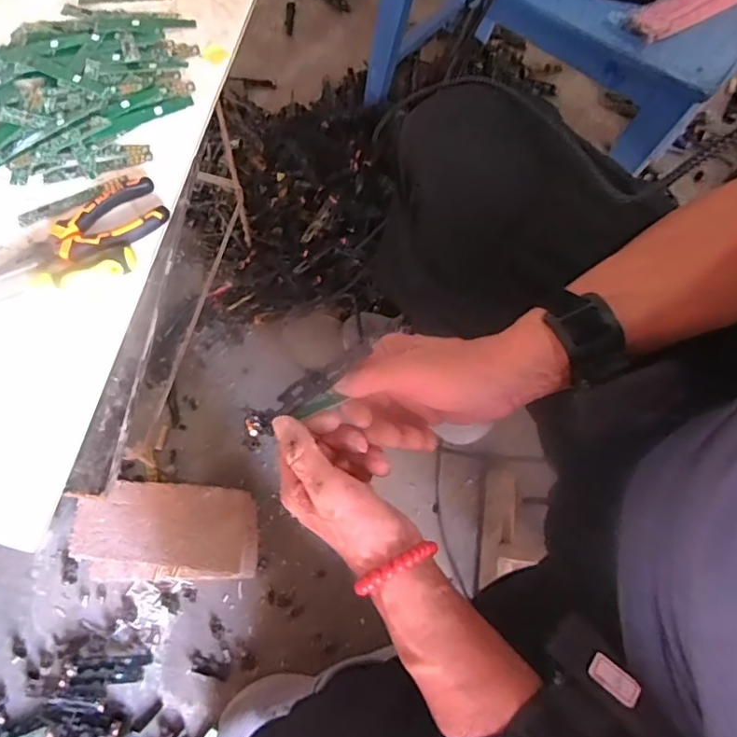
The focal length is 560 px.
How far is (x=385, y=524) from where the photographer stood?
347 millimetres

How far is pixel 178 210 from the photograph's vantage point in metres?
0.46

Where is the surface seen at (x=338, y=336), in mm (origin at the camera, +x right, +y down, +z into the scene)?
(-57, -57, 876)

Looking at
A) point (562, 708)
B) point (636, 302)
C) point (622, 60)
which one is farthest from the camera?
point (622, 60)

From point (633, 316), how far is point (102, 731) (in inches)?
29.93

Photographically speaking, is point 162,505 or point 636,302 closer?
point 636,302

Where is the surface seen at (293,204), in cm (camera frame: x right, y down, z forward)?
(-13.2, -27.6, 88.8)

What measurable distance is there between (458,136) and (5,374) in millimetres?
395

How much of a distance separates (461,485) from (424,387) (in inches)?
19.52

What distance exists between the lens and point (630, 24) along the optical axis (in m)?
0.55

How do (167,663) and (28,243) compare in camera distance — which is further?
(167,663)

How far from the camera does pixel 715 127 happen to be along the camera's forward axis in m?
0.98

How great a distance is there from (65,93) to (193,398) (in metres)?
0.49

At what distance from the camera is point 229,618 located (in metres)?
0.75

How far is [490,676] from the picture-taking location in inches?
13.00

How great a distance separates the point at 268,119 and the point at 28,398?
0.77 metres

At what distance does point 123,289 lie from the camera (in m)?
0.41

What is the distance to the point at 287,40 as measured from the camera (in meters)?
1.04

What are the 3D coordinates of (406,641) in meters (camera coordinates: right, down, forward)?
(0.016, 0.147, 0.333)

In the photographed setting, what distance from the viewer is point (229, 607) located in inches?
29.72

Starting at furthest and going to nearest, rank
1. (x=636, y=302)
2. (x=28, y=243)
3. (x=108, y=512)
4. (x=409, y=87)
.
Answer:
(x=409, y=87), (x=108, y=512), (x=28, y=243), (x=636, y=302)

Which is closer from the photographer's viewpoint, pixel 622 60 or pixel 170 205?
pixel 170 205

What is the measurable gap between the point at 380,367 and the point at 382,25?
1.959 ft
